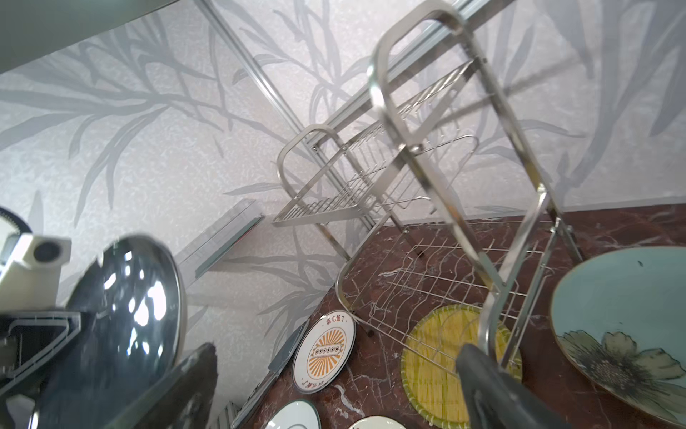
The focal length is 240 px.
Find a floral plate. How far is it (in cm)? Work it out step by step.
Location: (618, 315)
Edges: (618, 250), (618, 397)
Span in pixels = 397 - 250 = 147 px
True span ≈ 18.4 cm
Distance from the camera = focal length * true span / span in pixels = 240 * 18.4 / 147 = 30.0 cm
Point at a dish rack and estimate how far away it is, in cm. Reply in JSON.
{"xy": [387, 172], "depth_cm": 21.1}
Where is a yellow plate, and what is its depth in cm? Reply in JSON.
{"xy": [448, 328], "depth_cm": 42.1}
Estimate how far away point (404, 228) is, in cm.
60.7
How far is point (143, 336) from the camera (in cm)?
15.4
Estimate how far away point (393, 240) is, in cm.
77.4
